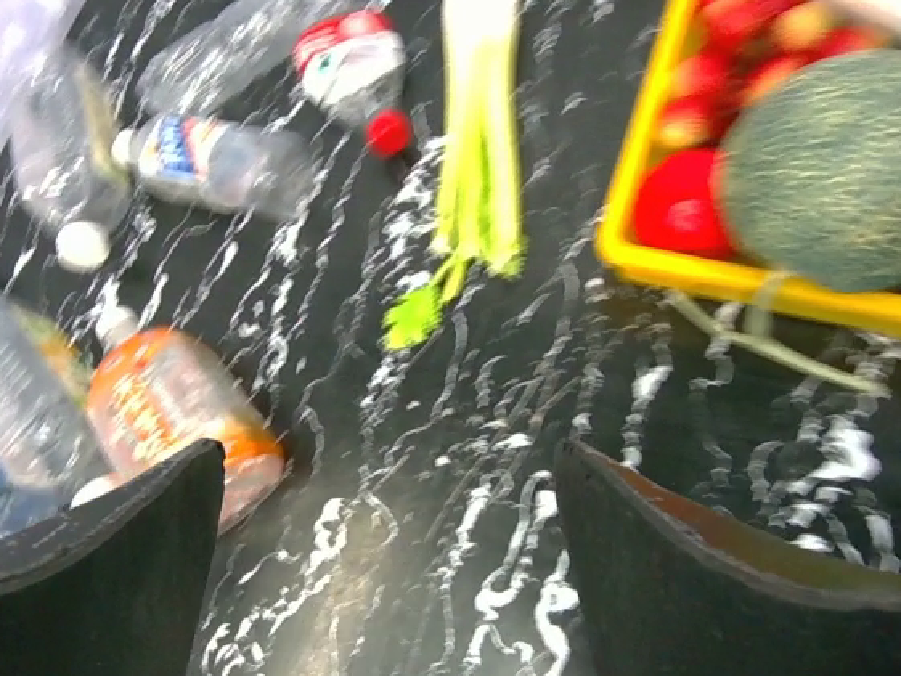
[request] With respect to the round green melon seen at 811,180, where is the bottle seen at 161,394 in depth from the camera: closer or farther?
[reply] farther
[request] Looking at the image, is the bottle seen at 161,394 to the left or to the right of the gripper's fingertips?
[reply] left
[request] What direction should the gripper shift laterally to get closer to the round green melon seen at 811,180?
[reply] right
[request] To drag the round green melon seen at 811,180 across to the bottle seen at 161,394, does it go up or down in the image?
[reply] down
